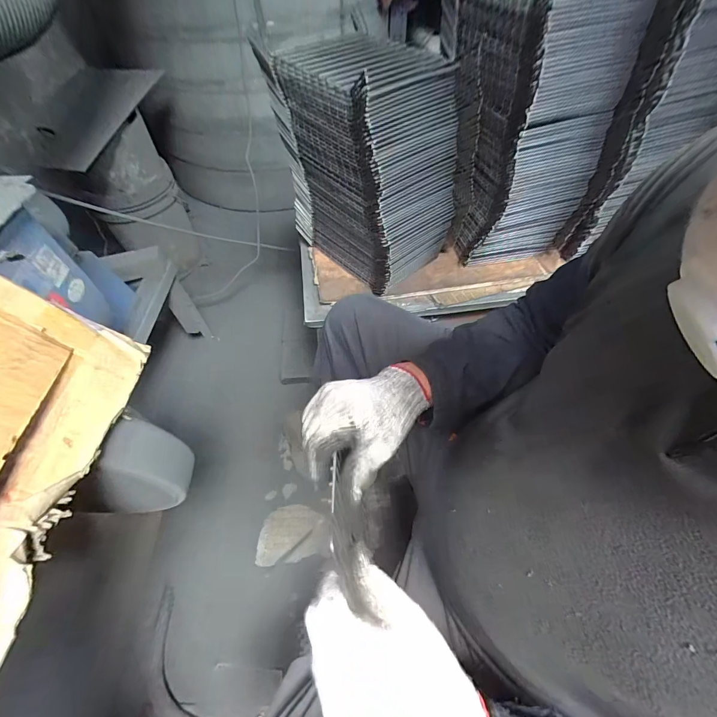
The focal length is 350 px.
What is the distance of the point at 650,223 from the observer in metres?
0.269

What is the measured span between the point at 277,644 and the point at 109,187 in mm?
1356

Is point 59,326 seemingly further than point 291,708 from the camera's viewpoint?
No

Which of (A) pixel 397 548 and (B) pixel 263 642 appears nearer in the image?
(A) pixel 397 548

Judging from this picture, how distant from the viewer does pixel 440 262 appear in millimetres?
785

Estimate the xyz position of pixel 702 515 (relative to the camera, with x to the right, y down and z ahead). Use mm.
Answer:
(174, 79, 177)

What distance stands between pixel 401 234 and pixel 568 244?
0.394 metres

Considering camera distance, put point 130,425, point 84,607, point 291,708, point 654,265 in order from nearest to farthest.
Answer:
point 654,265, point 130,425, point 291,708, point 84,607

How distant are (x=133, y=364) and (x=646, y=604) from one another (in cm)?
43.7

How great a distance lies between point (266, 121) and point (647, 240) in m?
1.404

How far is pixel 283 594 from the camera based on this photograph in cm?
84.6

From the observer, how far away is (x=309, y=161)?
2.097ft

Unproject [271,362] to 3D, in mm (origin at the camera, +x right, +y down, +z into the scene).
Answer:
(-333, 15, 1340)

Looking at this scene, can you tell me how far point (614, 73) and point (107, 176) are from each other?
1.297 meters

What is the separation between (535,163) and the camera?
24.41 inches

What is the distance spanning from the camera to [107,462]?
322mm

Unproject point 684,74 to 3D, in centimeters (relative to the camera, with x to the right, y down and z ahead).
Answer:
(50.9, -44.3, 54.8)

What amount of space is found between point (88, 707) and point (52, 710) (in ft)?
0.208

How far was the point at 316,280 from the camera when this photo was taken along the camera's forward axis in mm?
758

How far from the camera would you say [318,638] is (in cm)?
26.5

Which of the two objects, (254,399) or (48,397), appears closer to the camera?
(48,397)

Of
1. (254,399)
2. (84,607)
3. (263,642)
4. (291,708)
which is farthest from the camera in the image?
(254,399)

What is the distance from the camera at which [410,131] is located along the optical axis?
1.782 ft
